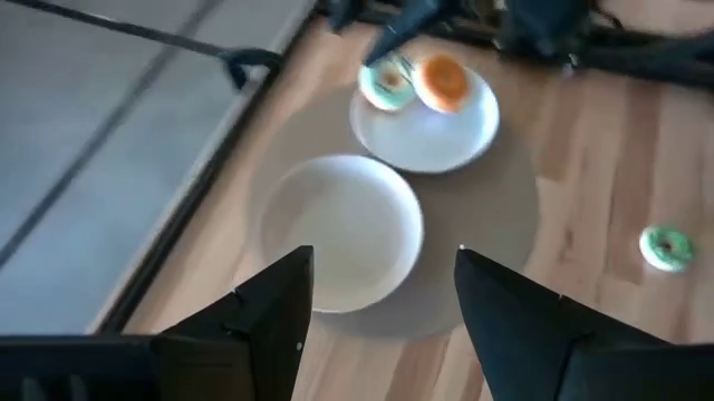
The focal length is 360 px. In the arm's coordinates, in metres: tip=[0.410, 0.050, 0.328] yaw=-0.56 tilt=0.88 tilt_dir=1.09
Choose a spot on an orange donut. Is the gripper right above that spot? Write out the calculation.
Orange donut: at (445, 80)
Where the gripper would land: (399, 372)
Error right in the picture ≈ 0.081 m
Error up in the picture ≈ 0.351 m
Picture right, in the arm's axes = (cos(yaw), sin(yaw)) = (cos(-0.56), sin(-0.56)) = (0.847, -0.531)
Picture up, in the arm's axes = (-sin(yaw), cos(yaw)) = (0.531, 0.847)
Move = error right × picture right + error up × picture up = 0.081 × (0.847, -0.531) + 0.351 × (0.531, 0.847) = (0.255, 0.254) m
Target = tip + move = (0.410, 0.050) + (0.255, 0.254) = (0.665, 0.304) m
Length of the move = √(0.255² + 0.254²) = 0.360 m
Lined up (within 0.02 m)? 0.360 ≥ 0.02, so no
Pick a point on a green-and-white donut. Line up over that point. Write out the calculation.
Green-and-white donut: at (387, 82)
Where the gripper would land: (399, 372)
Error right in the picture ≈ 0.003 m
Error up in the picture ≈ 0.366 m
Picture right, in the arm's axes = (cos(yaw), sin(yaw)) = (cos(-0.56), sin(-0.56)) = (0.847, -0.531)
Picture up, in the arm's axes = (-sin(yaw), cos(yaw)) = (0.531, 0.847)
Move = error right × picture right + error up × picture up = 0.003 × (0.847, -0.531) + 0.366 × (0.531, 0.847) = (0.197, 0.308) m
Target = tip + move = (0.410, 0.050) + (0.197, 0.308) = (0.607, 0.358) m
Length of the move = √(0.197² + 0.308²) = 0.366 m
Lined up before the move (within 0.02 m)? 0.366 ≥ 0.02, so no
